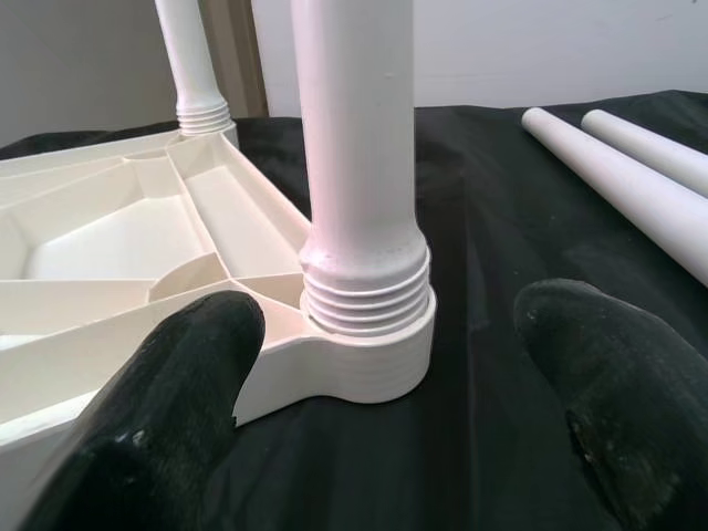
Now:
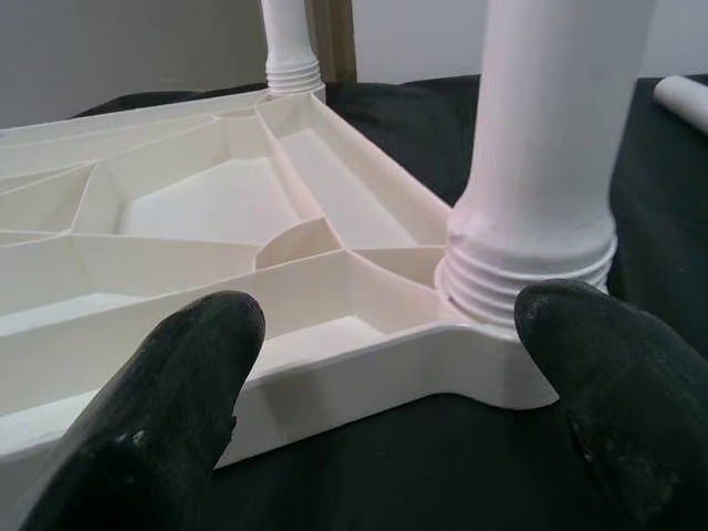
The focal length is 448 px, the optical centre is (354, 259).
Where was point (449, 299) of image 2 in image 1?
[309, 316]
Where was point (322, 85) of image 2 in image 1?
[232, 125]
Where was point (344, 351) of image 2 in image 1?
hidden
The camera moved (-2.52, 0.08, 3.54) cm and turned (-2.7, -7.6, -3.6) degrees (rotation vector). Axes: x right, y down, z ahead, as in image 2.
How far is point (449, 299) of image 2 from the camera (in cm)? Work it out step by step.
In image 1: (309, 316)
Lens distortion: small
With the camera's turn undone = (309, 316) rotated by (2.7, 7.6, 3.6) degrees = (366, 293)
Disparity in x = 366 − 449 = -83 px
Pixels from centre = 366 − 354 = 12 px
Depth = (focal length × move right − pixels from centre × move ahead) ÷ disparity = (448 × (-2.52) − 12 × 3.54) ÷ (-83) = (-1128.96 − 42.48) ÷ (-83) = -1171.44 ÷ (-83) = 14.1 cm
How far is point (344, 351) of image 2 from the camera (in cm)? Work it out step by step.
In image 1: hidden, so can't triangulate
Depth by eye ≈ 13.2 cm
